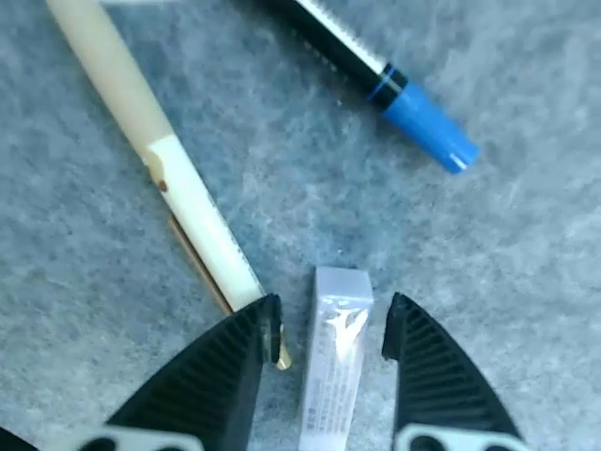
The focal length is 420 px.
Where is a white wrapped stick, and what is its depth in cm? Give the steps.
Location: (335, 348)
Edge pixels: (307, 358), (362, 363)
Span in pixels = √((362 - 307)² + (363 - 358)²) = 55 px
True span ≈ 1.6 cm
Depth = focal length · true span / span in pixels = 420 · 1.6 / 55 = 12.2 cm
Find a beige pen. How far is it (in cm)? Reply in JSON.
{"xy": [150, 141], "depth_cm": 10.7}
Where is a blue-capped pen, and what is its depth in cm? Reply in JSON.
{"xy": [413, 117], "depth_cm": 10.3}
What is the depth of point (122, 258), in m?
0.130
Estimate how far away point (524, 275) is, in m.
0.129
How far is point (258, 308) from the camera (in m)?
0.120
